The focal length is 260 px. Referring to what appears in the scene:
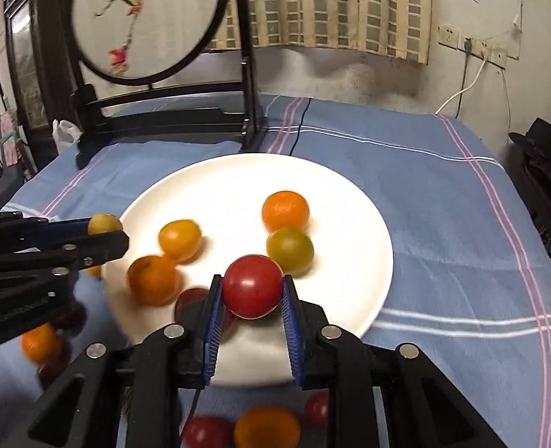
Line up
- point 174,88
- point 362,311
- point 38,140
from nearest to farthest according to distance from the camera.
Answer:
point 362,311 < point 174,88 < point 38,140

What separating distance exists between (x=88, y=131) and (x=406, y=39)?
943mm

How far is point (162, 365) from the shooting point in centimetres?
6.1

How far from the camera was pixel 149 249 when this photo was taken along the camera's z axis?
23.8 cm

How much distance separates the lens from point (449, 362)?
15.4 centimetres

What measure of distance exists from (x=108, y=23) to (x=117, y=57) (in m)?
0.066

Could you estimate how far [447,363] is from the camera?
15.4 cm

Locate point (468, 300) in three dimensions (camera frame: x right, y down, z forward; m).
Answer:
(0.186, 0.074, 0.190)

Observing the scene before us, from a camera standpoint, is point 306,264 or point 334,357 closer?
point 334,357

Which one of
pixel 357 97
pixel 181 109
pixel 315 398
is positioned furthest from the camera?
pixel 357 97

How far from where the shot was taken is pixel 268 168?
305 mm

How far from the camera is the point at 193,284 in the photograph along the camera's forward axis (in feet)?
0.708

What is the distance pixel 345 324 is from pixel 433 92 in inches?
40.95

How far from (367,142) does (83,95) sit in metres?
0.539

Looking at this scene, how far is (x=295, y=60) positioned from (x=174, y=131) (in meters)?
0.720

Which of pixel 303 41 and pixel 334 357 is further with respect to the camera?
pixel 303 41

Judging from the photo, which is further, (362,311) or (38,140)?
(38,140)

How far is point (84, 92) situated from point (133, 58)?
152 millimetres

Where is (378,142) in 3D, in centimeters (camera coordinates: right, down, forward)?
(17.7, -13.6, 40.3)

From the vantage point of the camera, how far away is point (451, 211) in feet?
0.910

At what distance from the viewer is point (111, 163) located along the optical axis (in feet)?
1.238

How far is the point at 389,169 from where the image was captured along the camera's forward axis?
347 mm

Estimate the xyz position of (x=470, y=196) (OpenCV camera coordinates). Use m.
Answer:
(0.278, -0.035, 0.291)
